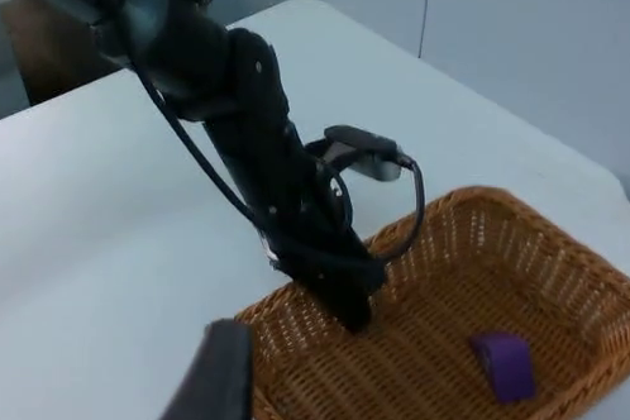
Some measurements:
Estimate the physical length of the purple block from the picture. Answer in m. around 0.05 meters
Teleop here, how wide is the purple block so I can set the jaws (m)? 0.03 meters, roughly.
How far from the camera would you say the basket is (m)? Estimated at 0.69 meters.
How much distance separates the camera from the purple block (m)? I'd estimate 0.59 meters.
